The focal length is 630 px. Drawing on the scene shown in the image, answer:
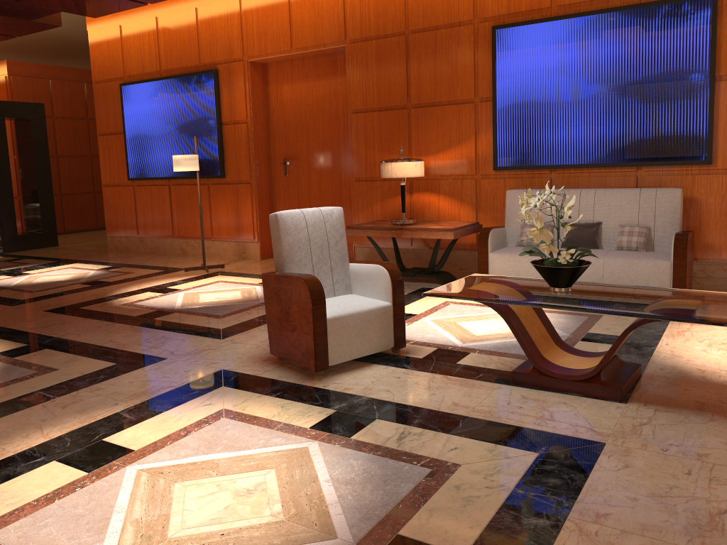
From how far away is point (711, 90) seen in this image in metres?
5.42

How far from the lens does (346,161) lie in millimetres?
8009

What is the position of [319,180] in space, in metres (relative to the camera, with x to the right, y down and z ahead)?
(-0.58, -0.88, 8.27)

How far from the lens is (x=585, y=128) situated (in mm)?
6020

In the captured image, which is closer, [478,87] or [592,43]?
[592,43]

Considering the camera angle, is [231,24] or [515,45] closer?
[515,45]

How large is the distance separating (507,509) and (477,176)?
484 cm

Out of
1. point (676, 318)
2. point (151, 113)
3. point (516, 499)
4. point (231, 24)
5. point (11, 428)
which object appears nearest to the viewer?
point (516, 499)

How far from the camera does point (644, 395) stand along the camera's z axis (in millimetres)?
3267

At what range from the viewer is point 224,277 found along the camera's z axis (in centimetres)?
729

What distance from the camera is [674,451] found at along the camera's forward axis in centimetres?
264

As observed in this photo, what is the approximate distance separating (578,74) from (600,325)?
2608mm

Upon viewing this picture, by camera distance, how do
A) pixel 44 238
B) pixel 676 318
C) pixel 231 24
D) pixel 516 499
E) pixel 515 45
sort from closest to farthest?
1. pixel 516 499
2. pixel 676 318
3. pixel 515 45
4. pixel 231 24
5. pixel 44 238

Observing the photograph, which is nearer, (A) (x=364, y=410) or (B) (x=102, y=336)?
(A) (x=364, y=410)

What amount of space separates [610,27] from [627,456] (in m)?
4.45

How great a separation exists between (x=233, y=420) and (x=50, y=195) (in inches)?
372

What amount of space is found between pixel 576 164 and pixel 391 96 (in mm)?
2226

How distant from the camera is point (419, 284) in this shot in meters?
6.48

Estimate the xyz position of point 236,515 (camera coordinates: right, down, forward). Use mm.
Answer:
(-459, 973, 2280)

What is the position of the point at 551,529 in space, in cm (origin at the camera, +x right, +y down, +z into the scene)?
(64, 95, 213)

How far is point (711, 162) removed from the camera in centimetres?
550

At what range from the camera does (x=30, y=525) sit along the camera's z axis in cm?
227

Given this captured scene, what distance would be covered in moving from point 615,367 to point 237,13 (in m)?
6.69
